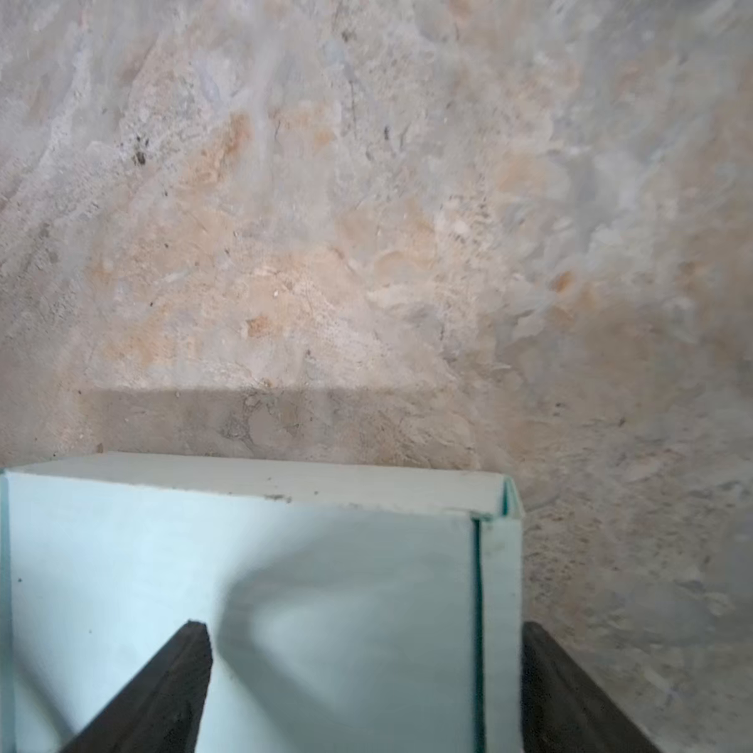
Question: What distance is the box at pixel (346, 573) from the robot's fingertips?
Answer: 1.9 centimeters.

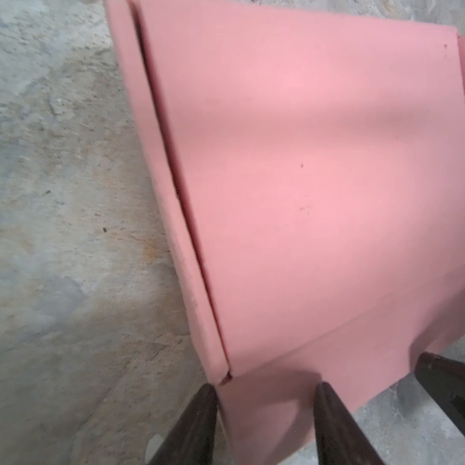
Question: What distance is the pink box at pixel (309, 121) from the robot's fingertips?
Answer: 9.2 centimeters.

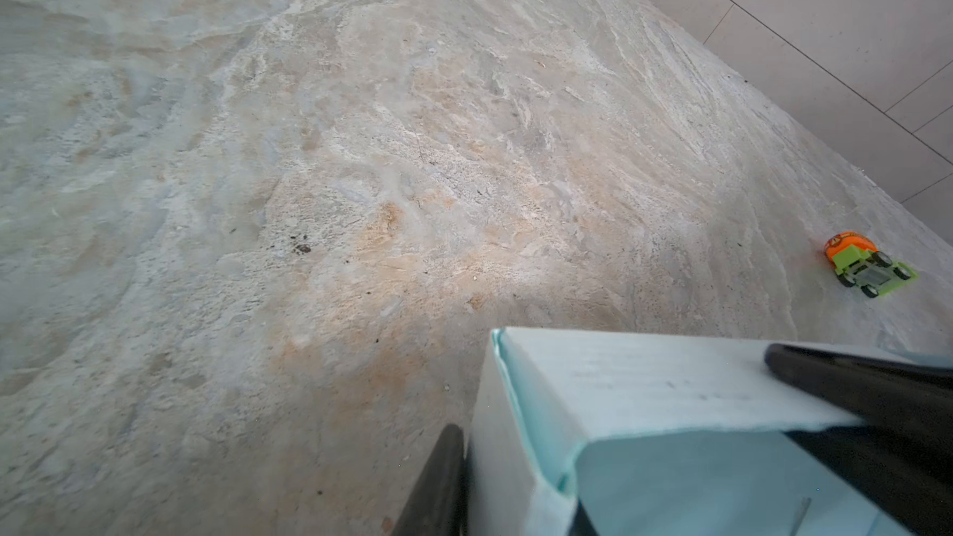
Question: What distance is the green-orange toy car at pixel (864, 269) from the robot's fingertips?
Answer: 35.7 centimeters.

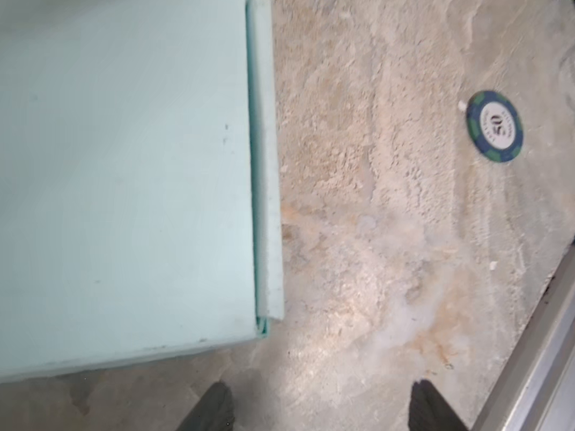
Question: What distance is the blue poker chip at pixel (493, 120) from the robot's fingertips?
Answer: 17.6 centimeters.

